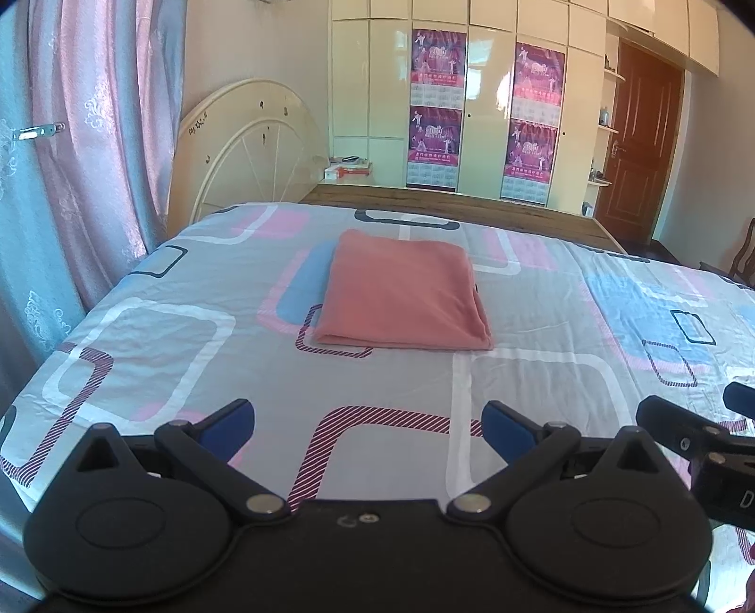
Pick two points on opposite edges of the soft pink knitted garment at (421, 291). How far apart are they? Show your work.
Physical size ≈ 23.0 cm
Opposite edges: (327, 286), (478, 295)
Size in pixels = √((478 - 327)² + (295 - 286)²) = 151 px
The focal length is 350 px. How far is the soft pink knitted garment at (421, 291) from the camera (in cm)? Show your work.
Distance from the camera = focal length × physical size / size in pixels = 350 × 23.0 / 151 = 53.3 cm
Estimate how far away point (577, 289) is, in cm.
60.0
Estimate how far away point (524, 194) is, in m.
2.48
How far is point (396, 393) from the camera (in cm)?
40.7
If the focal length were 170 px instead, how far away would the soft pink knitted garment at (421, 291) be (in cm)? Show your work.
Distance from the camera = focal length × physical size / size in pixels = 170 × 23.0 / 151 = 25.9 cm
